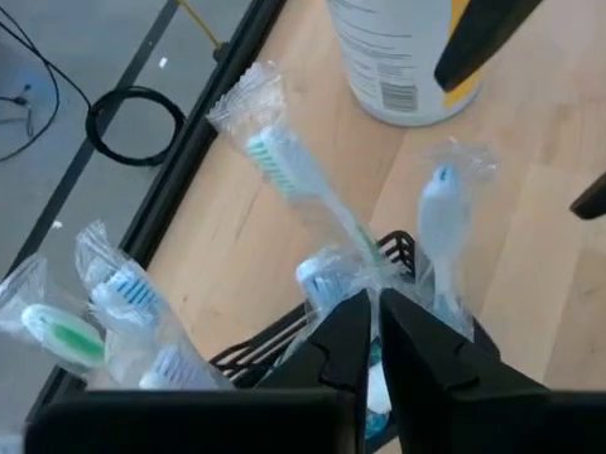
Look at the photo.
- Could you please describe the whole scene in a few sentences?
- Several toothbrushes in clear plastic wrappers stand upright in and around a black basket on a light wooden surface, with dark gripper parts in the foreground. A white container with printed text, a barcode and a yellow section stands nearby. Beyond the dark edge of the surface, a grey floor with black and yellow cables is visible.
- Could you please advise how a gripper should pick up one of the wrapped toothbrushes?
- Grip it gently around the handle through the wrapper and lift it slowly so it doesn't snag on the others.
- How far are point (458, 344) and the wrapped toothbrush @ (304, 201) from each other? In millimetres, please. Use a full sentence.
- The distance from point (458, 344) to the wrapped toothbrush @ (304, 201) is 86 mm.
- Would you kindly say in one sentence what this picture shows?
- It shows a close-up view from a gripper over a wooden surface, with plastic-wrapped toothbrushes, a black basket and a white container.
